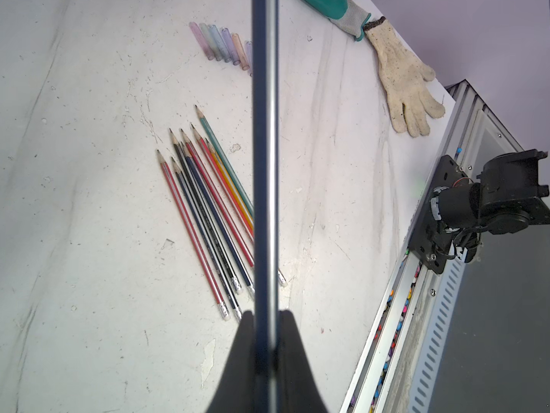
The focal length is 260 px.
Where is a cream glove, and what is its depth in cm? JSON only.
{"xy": [405, 74], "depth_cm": 48.3}
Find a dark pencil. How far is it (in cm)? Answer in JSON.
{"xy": [177, 170], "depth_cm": 28.7}
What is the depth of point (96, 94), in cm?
27.3
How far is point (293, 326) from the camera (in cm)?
8.4
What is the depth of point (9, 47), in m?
0.25
